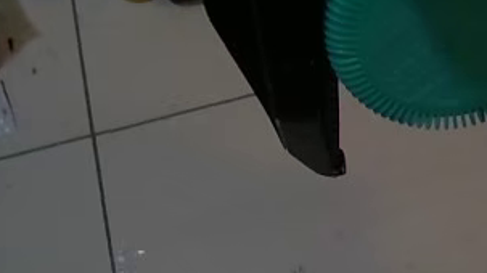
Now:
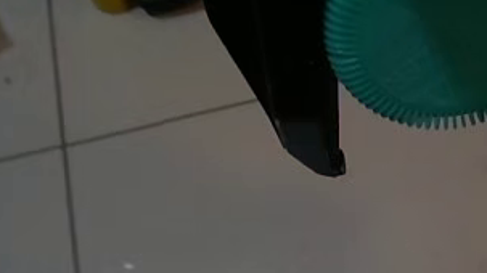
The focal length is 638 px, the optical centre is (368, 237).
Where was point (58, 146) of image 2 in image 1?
[88, 136]
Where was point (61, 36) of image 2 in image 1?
[86, 25]
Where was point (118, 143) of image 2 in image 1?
[147, 132]
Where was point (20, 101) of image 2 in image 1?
[47, 92]
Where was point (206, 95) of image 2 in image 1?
[233, 82]
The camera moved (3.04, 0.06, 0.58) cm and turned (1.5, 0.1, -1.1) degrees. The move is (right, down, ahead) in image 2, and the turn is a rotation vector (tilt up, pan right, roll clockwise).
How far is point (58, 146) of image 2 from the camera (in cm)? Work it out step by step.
Same point in image 1: (88, 136)
Lens distortion: small
Without the rotation = (88, 136) rotated by (-1.5, -0.1, 1.1) degrees = (90, 148)
Parallax in x = 90 - 58 = 32 px
Pixels from centre = 90 - 368 = -278 px
Depth = (focal length * move right - pixels from centre * move ahead) / parallax = (638 * 3.04 - (-278) * 0.58) / 32 = (1939.52 - (-161.24)) / 32 = 2100.76 / 32 = 65.6 cm
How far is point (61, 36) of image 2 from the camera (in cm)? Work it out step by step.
Same point in image 1: (86, 25)
Lens distortion: small
Without the rotation = (86, 25) rotated by (-1.5, -0.1, 1.1) degrees = (91, 38)
Parallax in x = 91 - 61 = 30 px
Pixels from centre = 91 - 368 = -277 px
Depth = (focal length * move right - pixels from centre * move ahead) / parallax = (638 * 3.04 - (-277) * 0.58) / 30 = (1939.52 - (-160.66)) / 30 = 2100.18 / 30 = 70.0 cm
